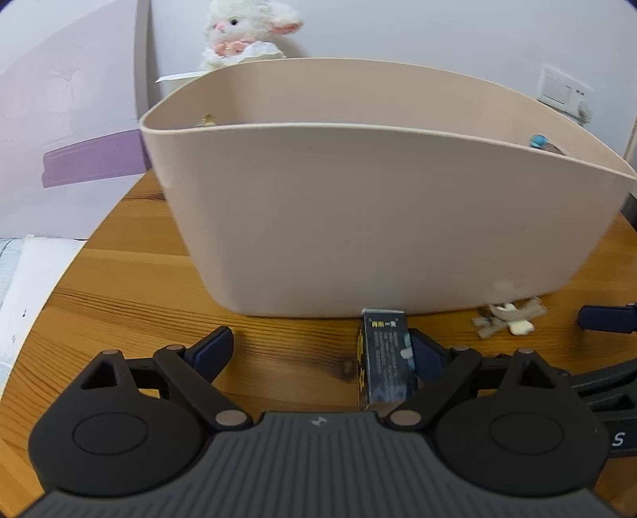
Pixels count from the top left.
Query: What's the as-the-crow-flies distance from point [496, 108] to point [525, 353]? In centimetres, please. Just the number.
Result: 28.0
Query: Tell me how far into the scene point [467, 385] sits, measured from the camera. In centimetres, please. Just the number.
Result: 7.7
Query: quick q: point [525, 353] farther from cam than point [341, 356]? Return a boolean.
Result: false
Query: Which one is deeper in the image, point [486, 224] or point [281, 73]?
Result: point [281, 73]
